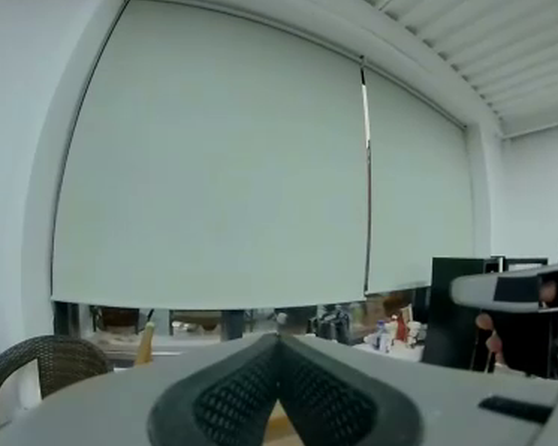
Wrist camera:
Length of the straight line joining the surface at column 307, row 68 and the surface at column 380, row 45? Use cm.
That's roughly 73.9 centimetres.

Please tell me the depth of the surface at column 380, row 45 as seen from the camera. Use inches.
Its depth is about 58.7 inches.

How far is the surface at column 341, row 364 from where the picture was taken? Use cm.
Close to 7.6 centimetres.

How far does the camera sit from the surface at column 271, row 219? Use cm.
Its depth is about 120.8 centimetres.

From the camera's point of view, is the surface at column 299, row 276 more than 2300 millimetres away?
No

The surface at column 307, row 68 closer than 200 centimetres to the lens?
Yes

